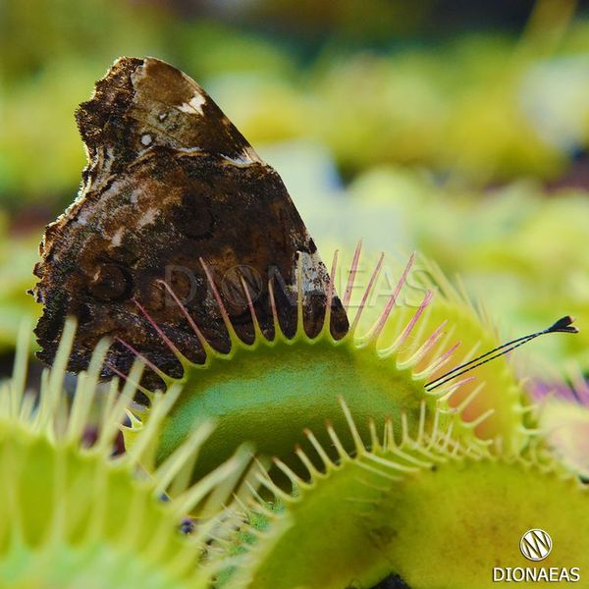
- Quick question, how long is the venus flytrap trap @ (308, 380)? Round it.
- Roughly 0.03 m.
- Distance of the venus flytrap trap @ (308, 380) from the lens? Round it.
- Roughly 0.10 m.
